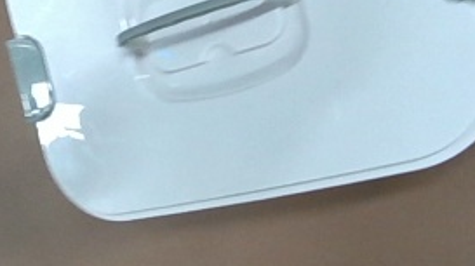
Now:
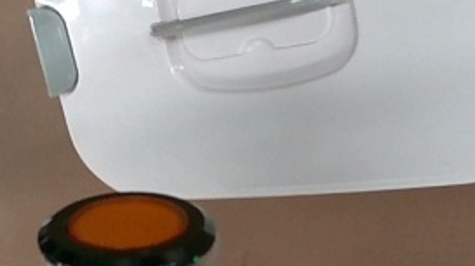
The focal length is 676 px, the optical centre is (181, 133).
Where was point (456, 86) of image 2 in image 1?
[402, 69]
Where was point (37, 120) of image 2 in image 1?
[26, 178]
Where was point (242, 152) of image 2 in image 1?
[208, 158]
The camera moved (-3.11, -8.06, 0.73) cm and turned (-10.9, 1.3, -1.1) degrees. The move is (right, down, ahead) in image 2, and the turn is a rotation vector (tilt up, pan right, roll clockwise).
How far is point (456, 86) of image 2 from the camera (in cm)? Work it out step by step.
Match in image 1: (402, 69)
Lens distortion: small
Without the rotation = (402, 69) rotated by (10.9, -1.3, 1.1) degrees = (395, -59)
Parallax in y = -59 - 86 = -145 px
Pixels from centre = -59 - 133 = -192 px
Depth = (focal length * move down - pixels from centre * move ahead) / parallax = (676 * (-8.06) - (-192) * 0.73) / (-145) = (-5448.56 - (-140.16)) / (-145) = -5308.4 / (-145) = 36.6 cm
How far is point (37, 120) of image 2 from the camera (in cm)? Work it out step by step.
Match in image 1: (26, 178)
Lens distortion: small
Without the rotation = (26, 178) rotated by (10.9, -1.3, 1.1) degrees = (9, 46)
Parallax in y = 46 - 120 = -74 px
Pixels from centre = 46 - 133 = -87 px
Depth = (focal length * move down - pixels from centre * move ahead) / parallax = (676 * (-8.06) - (-87) * 0.73) / (-74) = (-5448.56 - (-63.51)) / (-74) = -5385.05 / (-74) = 72.8 cm
